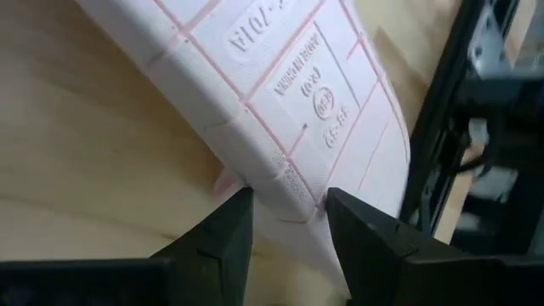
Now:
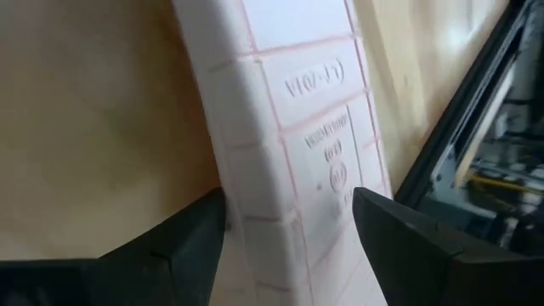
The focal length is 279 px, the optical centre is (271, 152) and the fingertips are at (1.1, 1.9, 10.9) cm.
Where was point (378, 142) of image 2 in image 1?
[364, 40]
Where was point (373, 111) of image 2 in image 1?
[350, 8]
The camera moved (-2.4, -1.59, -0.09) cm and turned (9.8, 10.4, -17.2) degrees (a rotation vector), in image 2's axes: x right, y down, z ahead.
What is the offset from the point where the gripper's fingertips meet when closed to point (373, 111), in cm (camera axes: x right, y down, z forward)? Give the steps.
Match in image 1: (350, 8)
Lens distortion: small
Corrected for the turn = (350, 8) rotated by (-9.8, -10.4, 17.2) degrees = (323, 87)
Parallax in x = 323 - 373 = -50 px
Pixels from centre = 323 - 271 = 52 px
Depth = (focal length * move right - pixels from centre * move ahead) / parallax = (279 * (-2.4) - 52 * (-0.09)) / (-50) = (-669.6 - (-4.68)) / (-50) = -664.92 / (-50) = 13.3 cm
Right of the camera = (x - centre x) * depth / focal length = (373 - 271) * 13.3 / 279 = 4.9 cm
Down from the camera = (y - centre y) * depth / focal length = (111 - 152) * 13.3 / 279 = -2.0 cm
Offset = (right, down, depth) - fingertips = (4.9, -2.0, 13.3) - (1.1, 1.9, 10.9) = (3.8, -3.9, 2.4) cm
If I closed now, would that point be between the fingertips? no
